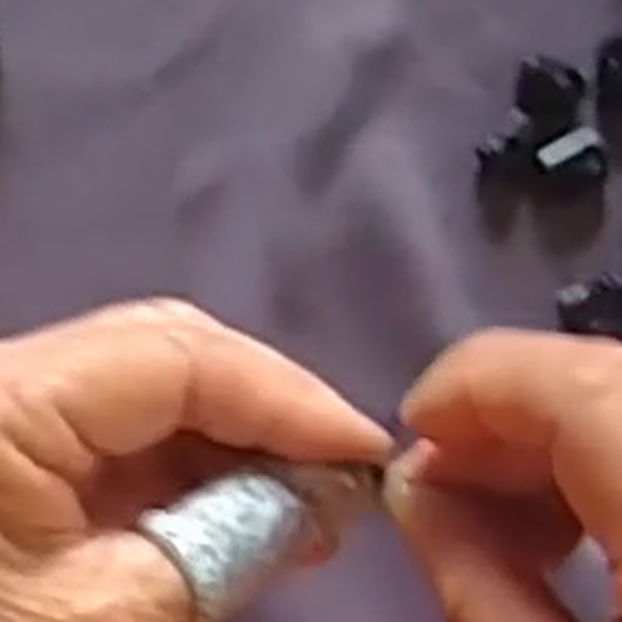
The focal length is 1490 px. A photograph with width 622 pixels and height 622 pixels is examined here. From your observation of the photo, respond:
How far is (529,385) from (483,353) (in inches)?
0.45

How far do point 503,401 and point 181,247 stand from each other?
0.10m

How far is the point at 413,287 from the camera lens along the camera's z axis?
32.9cm

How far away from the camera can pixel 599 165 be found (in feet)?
1.08

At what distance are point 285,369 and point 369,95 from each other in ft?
0.26

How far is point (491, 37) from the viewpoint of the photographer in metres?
0.33

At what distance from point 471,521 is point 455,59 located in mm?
109

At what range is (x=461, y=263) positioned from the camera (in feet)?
1.09

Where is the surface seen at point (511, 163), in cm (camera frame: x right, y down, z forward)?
(4.4, -3.3, 33.0)

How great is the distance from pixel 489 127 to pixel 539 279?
35mm

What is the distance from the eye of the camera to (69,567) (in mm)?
251

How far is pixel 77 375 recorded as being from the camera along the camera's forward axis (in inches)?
9.79

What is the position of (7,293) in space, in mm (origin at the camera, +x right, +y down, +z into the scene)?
(-64, -4, 314)

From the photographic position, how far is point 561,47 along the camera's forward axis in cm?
33.1

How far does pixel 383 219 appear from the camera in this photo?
1.075ft

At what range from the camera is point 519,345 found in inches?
9.68

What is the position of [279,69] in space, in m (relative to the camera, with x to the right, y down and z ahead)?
(-0.007, -0.052, 0.322)
